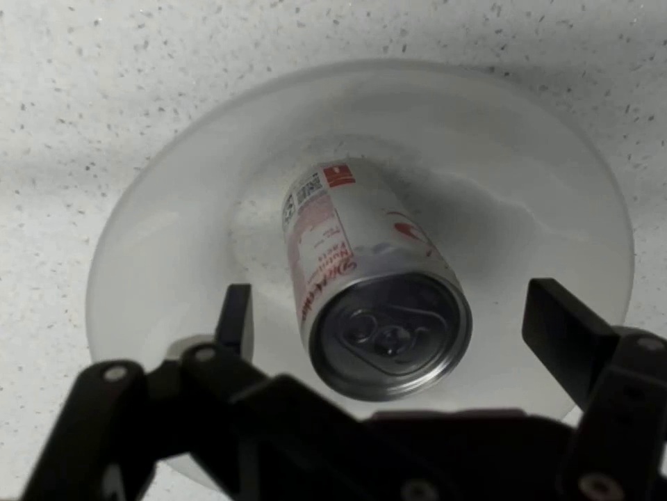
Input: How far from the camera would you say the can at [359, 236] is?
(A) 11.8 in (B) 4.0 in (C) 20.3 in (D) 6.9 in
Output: D
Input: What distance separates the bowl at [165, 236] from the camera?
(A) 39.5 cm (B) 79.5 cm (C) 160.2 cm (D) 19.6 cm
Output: D
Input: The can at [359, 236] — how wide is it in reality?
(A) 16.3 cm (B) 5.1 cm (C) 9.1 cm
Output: B
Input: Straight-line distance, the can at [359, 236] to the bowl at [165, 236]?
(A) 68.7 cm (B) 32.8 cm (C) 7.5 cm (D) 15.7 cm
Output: C
